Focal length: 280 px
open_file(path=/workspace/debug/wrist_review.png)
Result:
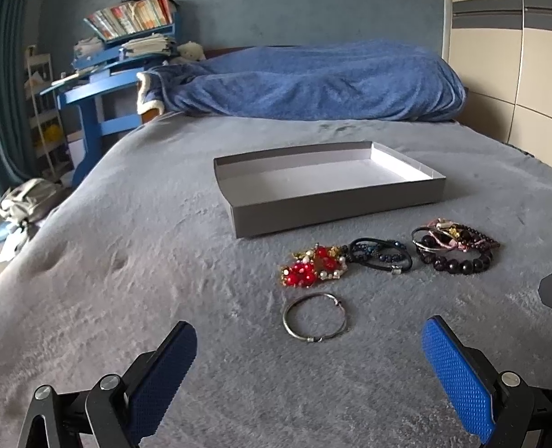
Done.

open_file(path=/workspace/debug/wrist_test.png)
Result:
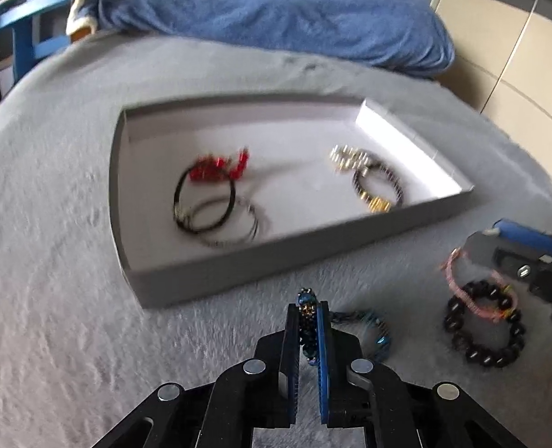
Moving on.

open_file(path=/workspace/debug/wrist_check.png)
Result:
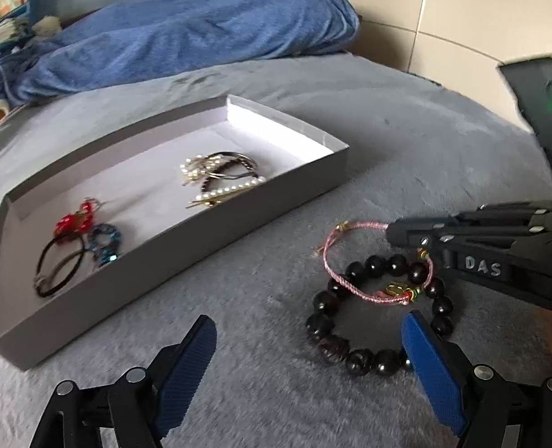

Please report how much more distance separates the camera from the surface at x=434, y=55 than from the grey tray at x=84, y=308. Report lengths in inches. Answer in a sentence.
Measured from the camera, the surface at x=434, y=55 sits behind the grey tray at x=84, y=308 by 37.4 inches.
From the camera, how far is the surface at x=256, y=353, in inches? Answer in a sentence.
Measured from the camera, the surface at x=256, y=353 is 5.0 inches away.
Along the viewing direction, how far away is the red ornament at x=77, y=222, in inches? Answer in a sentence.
Along the camera's viewing axis, the red ornament at x=77, y=222 is 7.3 inches out.
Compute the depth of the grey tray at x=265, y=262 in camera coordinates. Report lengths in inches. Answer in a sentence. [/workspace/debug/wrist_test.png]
Relative to the camera, the grey tray at x=265, y=262 sits at a depth of 5.7 inches.
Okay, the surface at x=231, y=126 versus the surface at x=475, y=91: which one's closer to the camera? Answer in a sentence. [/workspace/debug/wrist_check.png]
Between the surface at x=231, y=126 and the surface at x=475, y=91, the one that comes first in depth is the surface at x=231, y=126.
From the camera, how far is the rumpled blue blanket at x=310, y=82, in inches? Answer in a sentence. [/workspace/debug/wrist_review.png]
The rumpled blue blanket at x=310, y=82 sits 39.7 inches from the camera.
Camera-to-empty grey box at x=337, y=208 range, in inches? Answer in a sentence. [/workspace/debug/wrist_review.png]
The empty grey box at x=337, y=208 lies at roughly 11.8 inches from the camera.
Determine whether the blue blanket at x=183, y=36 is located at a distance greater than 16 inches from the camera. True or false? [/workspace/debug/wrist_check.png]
true
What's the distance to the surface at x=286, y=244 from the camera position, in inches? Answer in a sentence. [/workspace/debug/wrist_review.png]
Relative to the camera, the surface at x=286, y=244 sits at a depth of 10.8 inches.
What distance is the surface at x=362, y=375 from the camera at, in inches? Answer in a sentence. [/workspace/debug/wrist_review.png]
Looking through the camera, the surface at x=362, y=375 is about 5.7 inches away.
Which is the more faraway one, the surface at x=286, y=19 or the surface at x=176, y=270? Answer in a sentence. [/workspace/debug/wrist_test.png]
Measured from the camera, the farther of the surface at x=286, y=19 and the surface at x=176, y=270 is the surface at x=286, y=19.
